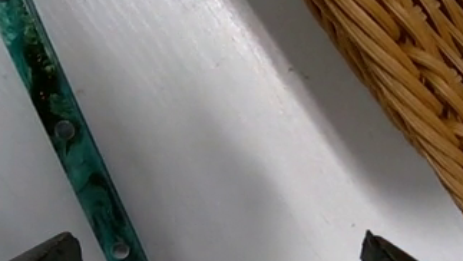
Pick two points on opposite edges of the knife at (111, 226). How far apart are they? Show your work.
True size ≈ 1.3 cm
Endpoints: (95, 234), (129, 218)
Size in pixels = sqrt((129 - 95)^2 + (234 - 218)^2) = 38 px
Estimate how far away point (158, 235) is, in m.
0.21
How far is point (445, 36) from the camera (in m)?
0.19
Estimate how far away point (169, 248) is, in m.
0.21
